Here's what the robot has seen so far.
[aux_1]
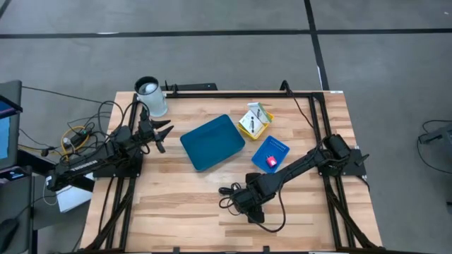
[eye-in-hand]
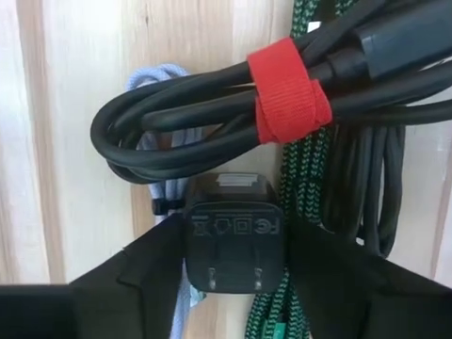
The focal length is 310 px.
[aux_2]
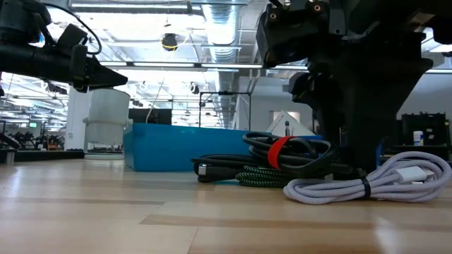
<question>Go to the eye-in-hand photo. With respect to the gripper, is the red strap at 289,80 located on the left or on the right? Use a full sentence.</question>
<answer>Aligning the TCP with the red strap at 289,80 requires a shift to the right.</answer>
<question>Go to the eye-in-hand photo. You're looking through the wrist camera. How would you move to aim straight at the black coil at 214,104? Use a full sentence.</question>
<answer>Getting the TCP in line with the black coil at 214,104 takes 0.8 cm left and 4.4 cm up.</answer>
